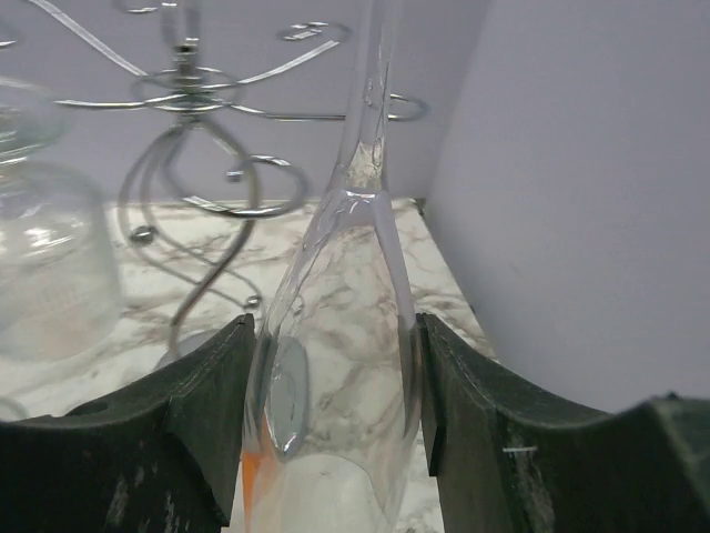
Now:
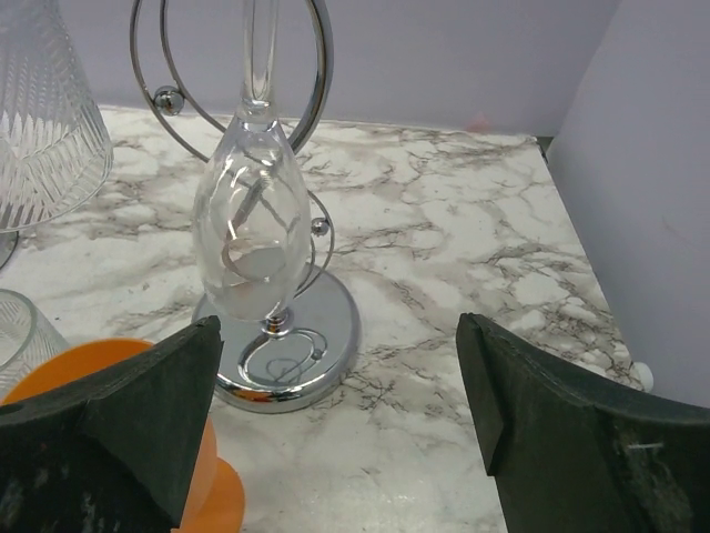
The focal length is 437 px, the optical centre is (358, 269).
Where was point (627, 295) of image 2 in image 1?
[495, 321]
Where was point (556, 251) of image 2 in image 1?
[439, 294]
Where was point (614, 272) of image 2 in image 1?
[484, 304]
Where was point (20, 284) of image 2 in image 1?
out of view
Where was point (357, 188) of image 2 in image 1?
[273, 259]
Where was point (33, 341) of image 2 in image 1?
hidden
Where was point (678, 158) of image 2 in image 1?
[511, 218]
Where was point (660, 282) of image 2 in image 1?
[514, 309]
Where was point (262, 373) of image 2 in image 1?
hidden
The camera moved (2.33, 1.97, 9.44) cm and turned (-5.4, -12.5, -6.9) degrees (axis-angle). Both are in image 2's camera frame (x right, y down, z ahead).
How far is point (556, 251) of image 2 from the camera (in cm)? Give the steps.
Same point in image 1: (439, 294)
Lens distortion: small
Without the rotation = (439, 294) rotated by (5.4, 12.5, 6.9) degrees = (542, 269)
Disparity in y = 269 - 251 = 18 px
Pixels from centre = 269 - 269 = 0 px
Depth = (focal length * move down - pixels from centre * move ahead) / disparity = (437 * 1.97 - 0 * 9.44) / 18 = (860.89 - 0) / 18 = 860.89 / 18 = 47.8 cm
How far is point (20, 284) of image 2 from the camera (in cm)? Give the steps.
Same point in image 1: out of view, so can't triangulate
Depth by eye ≈ 39.8 cm
